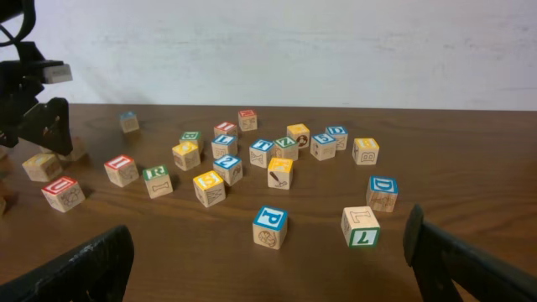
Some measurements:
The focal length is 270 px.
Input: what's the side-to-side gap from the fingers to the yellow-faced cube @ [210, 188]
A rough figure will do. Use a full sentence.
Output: The TCP must translate sideways to align with the yellow-faced cube @ [210, 188], by 7 centimetres left.
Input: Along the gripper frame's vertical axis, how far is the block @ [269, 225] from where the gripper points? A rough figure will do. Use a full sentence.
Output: The TCP, moving up or down in the end effector's frame to center on the block @ [269, 225], needs to go 12 centimetres down.
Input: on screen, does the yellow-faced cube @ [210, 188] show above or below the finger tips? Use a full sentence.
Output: In the shot, the yellow-faced cube @ [210, 188] is above the finger tips.
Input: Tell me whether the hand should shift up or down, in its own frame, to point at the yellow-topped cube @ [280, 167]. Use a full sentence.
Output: In the end effector's frame, the vertical direction toward the yellow-topped cube @ [280, 167] is down.
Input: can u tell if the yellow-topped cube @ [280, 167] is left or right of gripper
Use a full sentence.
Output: In this image, the yellow-topped cube @ [280, 167] sits on the gripper's right.
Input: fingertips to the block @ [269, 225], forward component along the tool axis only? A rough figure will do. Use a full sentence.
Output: The gripper's remaining advance to be level with the block @ [269, 225] is 15 centimetres.
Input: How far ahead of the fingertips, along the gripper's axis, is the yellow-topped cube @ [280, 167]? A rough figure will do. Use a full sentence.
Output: Along where the gripper points, the separation between its tips and the yellow-topped cube @ [280, 167] is 25 centimetres.
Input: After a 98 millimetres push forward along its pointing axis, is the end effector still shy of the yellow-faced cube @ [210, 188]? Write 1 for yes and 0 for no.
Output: 1
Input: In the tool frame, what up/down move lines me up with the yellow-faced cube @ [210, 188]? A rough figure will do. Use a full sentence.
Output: The up/down move of the end effector in its own frame that lines it up with the yellow-faced cube @ [210, 188] is 11 centimetres down.
